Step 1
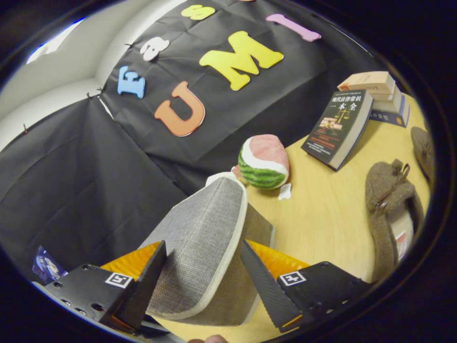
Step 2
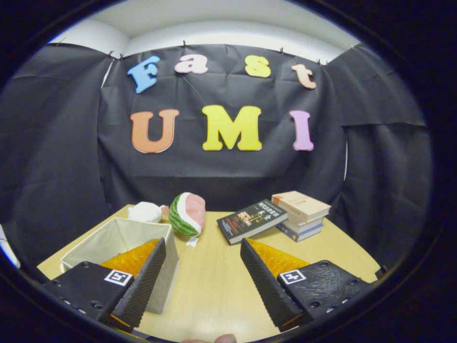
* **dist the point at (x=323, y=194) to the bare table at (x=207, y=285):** 107.9 centimetres
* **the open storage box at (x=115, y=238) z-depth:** 32.1 centimetres
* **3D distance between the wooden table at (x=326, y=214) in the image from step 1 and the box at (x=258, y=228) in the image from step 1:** 13.9 centimetres
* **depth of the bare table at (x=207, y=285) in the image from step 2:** 29.4 centimetres
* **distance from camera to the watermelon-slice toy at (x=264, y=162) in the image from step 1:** 39.8 centimetres
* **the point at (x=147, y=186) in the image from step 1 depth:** 87.6 centimetres
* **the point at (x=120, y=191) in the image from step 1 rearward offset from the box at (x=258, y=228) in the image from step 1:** 50.0 centimetres
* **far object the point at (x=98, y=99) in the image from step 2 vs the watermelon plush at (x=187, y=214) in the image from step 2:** the point at (x=98, y=99) in the image from step 2
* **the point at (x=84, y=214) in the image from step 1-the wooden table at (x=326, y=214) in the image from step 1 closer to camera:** the wooden table at (x=326, y=214) in the image from step 1
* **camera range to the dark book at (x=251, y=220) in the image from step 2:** 58.9 centimetres
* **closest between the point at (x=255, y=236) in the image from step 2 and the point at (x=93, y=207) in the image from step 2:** the point at (x=255, y=236) in the image from step 2
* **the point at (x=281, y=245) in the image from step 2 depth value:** 49.9 centimetres
